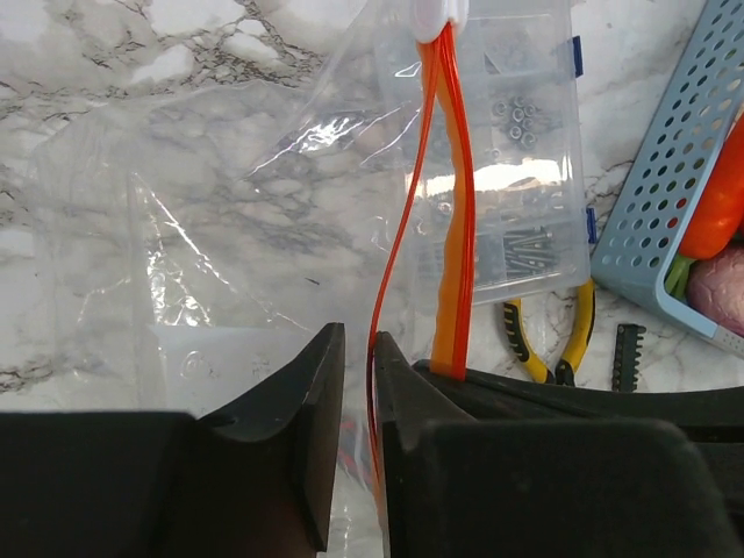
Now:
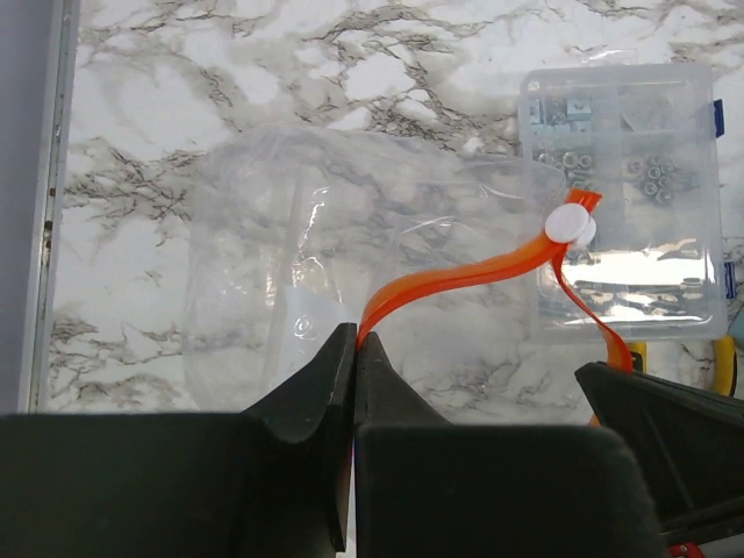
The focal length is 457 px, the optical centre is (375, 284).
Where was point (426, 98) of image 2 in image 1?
[261, 31]
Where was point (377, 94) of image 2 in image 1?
[196, 27]
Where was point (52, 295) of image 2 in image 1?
out of view
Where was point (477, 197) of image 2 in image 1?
[338, 154]
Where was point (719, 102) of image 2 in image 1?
[577, 39]
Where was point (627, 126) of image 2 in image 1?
[489, 63]
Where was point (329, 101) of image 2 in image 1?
[130, 37]
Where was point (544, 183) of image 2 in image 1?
[410, 133]
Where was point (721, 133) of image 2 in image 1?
[580, 72]
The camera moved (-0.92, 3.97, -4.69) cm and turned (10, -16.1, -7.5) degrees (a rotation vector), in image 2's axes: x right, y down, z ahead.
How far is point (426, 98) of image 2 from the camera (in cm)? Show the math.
Match in image 1: (261, 31)
Lens distortion: small
Without the rotation = (261, 31) rotated by (-10, 16.1, 7.5) degrees = (421, 127)
Shift in y = 127 − 98 = 29 px
Pixels from centre = 127 − 284 = -157 px
Depth = (focal length × move down − pixels from centre × move ahead) ÷ shift = (457 × 3.97 − (-157) × (-4.69)) ÷ 29 = (1814.29 − 736.33) ÷ 29 = 1077.96 ÷ 29 = 37.2 cm
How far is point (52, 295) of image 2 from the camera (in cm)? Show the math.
Match in image 1: out of view, so can't triangulate
Estimated depth ≈ 38.5 cm
